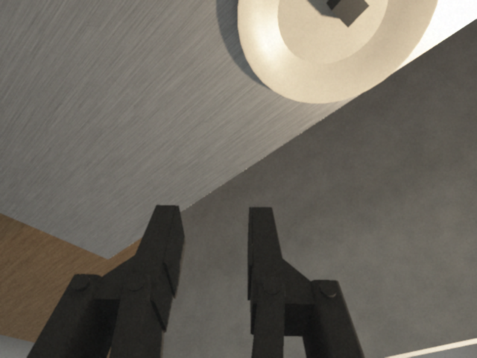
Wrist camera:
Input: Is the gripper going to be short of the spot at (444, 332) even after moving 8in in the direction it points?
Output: No
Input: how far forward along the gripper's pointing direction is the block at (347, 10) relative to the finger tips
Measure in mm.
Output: 311mm or so.
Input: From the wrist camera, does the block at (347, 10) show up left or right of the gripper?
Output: Right, I think.
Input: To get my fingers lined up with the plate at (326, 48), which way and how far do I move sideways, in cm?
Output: I'd say 11.6cm to the right.
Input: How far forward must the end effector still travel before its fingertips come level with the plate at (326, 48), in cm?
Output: Around 34.2cm forward.
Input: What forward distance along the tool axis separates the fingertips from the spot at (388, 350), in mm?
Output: About 83mm along the axis.
